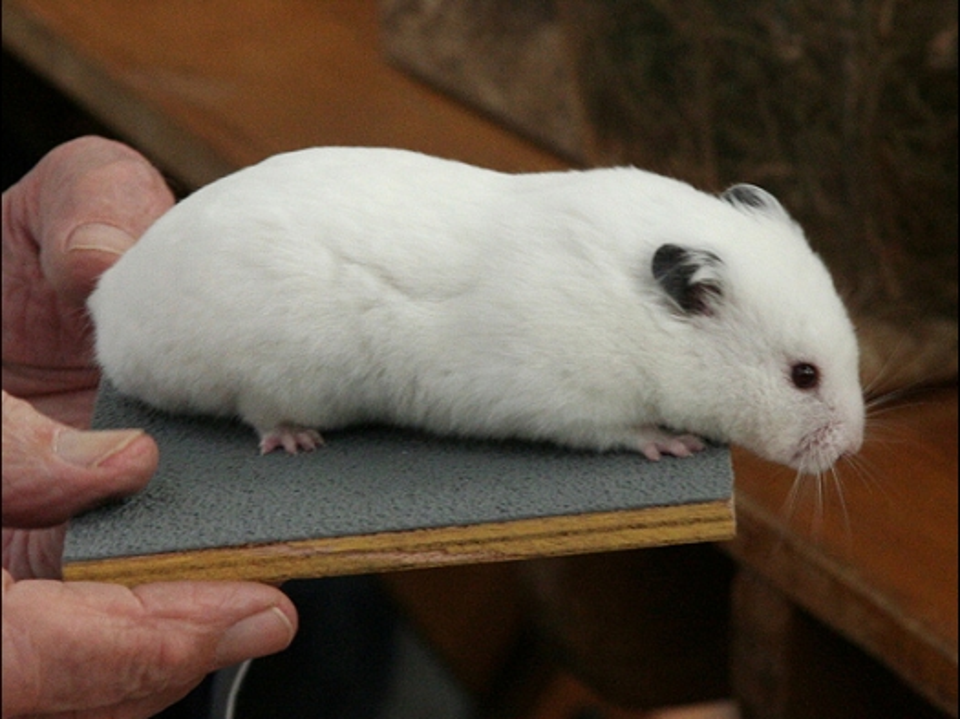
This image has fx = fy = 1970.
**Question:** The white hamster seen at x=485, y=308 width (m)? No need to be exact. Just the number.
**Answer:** 0.05

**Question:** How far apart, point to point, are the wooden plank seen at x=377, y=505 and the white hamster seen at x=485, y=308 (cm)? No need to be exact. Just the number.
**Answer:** 5

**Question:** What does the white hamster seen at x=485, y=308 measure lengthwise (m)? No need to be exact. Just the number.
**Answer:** 0.15

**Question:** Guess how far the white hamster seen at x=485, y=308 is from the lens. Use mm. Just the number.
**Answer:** 394

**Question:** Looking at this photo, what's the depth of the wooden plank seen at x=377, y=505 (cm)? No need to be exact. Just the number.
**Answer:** 37

